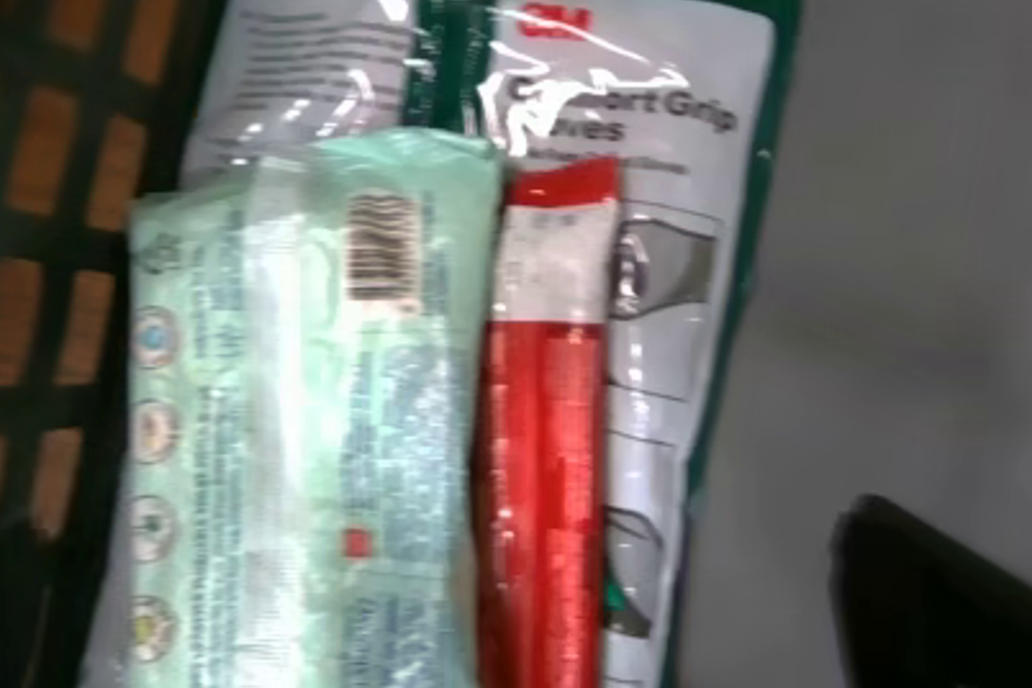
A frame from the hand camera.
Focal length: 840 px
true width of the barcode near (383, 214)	0.014 m
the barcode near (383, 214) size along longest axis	0.022 m
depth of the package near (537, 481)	0.162 m
